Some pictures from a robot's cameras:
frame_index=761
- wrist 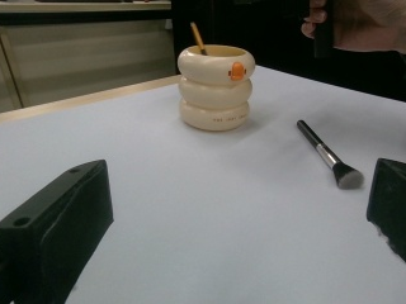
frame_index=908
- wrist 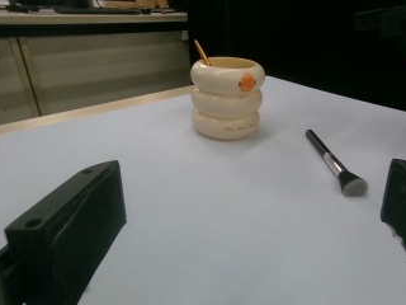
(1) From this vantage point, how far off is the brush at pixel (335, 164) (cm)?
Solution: Maybe 31.4 centimetres.
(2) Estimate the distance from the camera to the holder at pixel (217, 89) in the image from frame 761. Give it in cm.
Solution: Estimated at 34.2 centimetres.
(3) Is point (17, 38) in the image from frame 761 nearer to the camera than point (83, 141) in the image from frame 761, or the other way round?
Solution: It looks like point (83, 141) in the image from frame 761 is nearer.
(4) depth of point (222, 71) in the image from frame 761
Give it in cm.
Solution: That's 32.7 centimetres.
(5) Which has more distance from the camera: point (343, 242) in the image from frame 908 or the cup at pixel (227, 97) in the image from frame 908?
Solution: It's the cup at pixel (227, 97) in the image from frame 908.
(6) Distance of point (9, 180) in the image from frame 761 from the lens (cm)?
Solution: About 26.8 centimetres.
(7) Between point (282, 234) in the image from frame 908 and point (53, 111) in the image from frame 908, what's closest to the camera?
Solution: Going with point (282, 234) in the image from frame 908.
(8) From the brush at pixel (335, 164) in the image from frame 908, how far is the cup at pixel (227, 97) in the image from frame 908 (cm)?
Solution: Around 15.7 centimetres.
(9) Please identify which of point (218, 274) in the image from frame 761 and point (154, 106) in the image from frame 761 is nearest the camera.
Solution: Point (218, 274) in the image from frame 761, I think.
